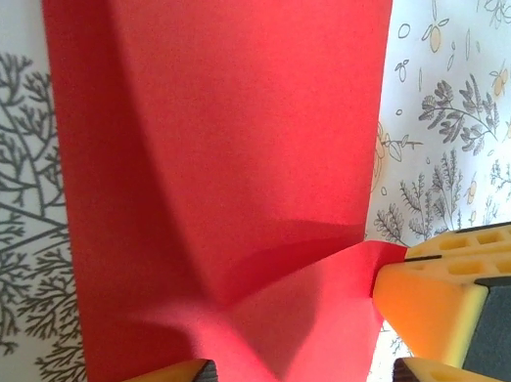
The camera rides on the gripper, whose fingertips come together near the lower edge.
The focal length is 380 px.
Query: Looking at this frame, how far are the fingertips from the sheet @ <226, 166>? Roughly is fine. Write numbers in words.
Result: Fifty-four millimetres.
